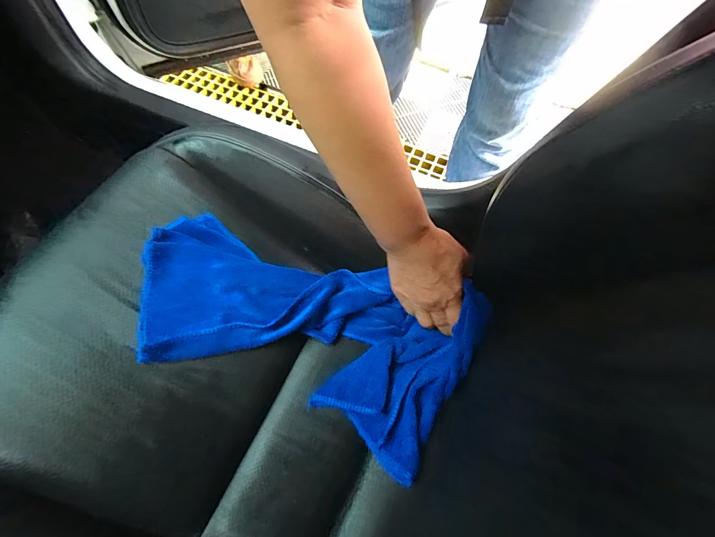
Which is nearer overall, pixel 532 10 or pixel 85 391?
pixel 85 391

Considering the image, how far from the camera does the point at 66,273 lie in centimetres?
33.9

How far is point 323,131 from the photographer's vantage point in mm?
268

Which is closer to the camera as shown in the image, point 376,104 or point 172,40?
point 376,104

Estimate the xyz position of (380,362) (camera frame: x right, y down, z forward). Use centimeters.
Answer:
(2.6, 10.8, 38.7)

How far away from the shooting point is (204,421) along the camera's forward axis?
0.34 metres

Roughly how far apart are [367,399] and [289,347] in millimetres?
105

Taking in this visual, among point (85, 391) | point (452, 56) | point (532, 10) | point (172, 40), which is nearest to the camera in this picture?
point (85, 391)

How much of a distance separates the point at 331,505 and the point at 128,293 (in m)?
0.30

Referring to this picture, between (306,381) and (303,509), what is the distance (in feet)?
0.40

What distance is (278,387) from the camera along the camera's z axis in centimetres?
38.3

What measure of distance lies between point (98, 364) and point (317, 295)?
0.23 m

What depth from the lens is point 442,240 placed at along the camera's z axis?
13.89 inches

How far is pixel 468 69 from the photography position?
1246 mm

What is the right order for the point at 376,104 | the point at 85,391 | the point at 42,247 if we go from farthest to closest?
the point at 42,247
the point at 85,391
the point at 376,104

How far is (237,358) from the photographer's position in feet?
1.20

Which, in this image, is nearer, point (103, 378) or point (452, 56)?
point (103, 378)

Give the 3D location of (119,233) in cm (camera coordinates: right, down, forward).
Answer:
(-25.4, -3.8, 36.2)

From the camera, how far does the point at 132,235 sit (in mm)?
364

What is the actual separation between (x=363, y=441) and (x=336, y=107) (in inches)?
12.95

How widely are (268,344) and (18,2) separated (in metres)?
0.69

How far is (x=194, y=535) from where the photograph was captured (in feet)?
1.04

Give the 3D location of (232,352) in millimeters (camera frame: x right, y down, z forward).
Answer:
(-135, 91, 364)
